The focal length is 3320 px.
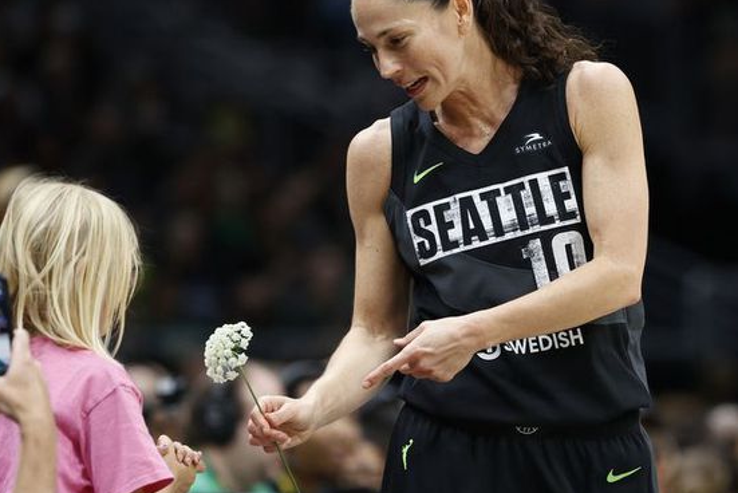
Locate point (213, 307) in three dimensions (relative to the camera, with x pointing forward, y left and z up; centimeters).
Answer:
(2228, 104, -41)

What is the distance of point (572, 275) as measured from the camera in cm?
711

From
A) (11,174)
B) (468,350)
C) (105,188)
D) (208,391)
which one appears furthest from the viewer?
(105,188)

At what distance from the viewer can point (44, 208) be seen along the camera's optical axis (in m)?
7.24

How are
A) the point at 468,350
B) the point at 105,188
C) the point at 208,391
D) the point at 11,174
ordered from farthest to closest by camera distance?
the point at 105,188 → the point at 11,174 → the point at 208,391 → the point at 468,350

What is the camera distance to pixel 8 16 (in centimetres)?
2597

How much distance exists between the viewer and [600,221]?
729cm

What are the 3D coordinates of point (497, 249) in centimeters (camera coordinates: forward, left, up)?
(749, -29, -1)

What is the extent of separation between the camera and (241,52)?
88.6ft

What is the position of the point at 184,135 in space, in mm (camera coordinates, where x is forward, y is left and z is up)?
(25931, 1442, 862)

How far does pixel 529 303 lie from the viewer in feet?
22.9

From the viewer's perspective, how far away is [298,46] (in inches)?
1052

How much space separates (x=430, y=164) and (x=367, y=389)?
0.55m

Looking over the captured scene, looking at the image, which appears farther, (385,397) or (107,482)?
(385,397)

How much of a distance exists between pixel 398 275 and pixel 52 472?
1.93 meters

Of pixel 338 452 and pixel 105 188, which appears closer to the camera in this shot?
pixel 338 452

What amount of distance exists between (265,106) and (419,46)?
61.4ft

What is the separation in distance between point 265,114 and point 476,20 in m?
18.2

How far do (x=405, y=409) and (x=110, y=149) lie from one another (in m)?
16.4

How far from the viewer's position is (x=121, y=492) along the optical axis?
22.9ft

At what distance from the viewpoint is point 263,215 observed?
23.9 meters

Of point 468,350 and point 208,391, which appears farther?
point 208,391

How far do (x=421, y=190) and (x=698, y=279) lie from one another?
16.1 m
